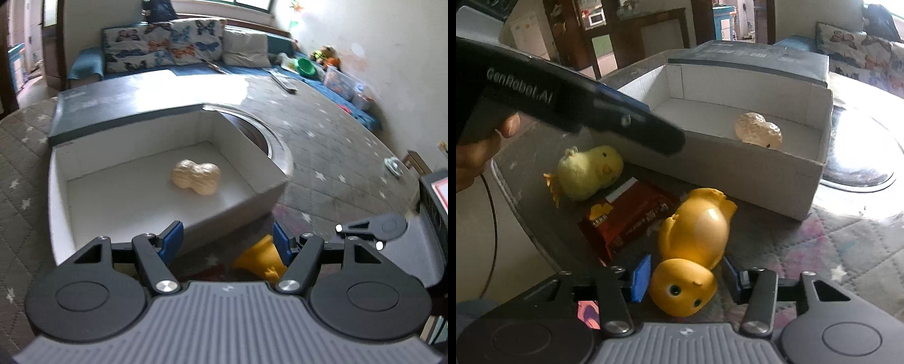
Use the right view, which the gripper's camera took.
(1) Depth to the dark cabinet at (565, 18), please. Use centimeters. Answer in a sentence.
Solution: The estimated depth of the dark cabinet at (565, 18) from the camera is 305.6 centimeters.
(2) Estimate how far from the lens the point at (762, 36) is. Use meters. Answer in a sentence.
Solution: Relative to the camera, the point at (762, 36) sits at a depth of 2.300 meters.
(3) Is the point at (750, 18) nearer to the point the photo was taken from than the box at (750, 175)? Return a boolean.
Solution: False
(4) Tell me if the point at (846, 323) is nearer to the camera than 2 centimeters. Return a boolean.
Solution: False
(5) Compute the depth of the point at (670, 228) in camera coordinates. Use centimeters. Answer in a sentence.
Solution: Looking through the camera, the point at (670, 228) is about 14.1 centimeters away.
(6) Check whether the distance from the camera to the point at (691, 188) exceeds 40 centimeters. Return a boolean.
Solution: False
